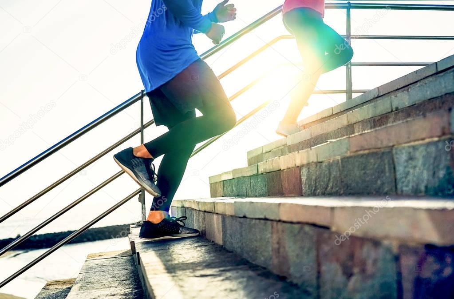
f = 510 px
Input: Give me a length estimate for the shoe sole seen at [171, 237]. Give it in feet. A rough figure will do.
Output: That's around 1 ft.
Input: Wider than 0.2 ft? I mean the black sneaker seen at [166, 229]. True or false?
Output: true
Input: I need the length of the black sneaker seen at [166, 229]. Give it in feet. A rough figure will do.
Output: That's around 1 ft.
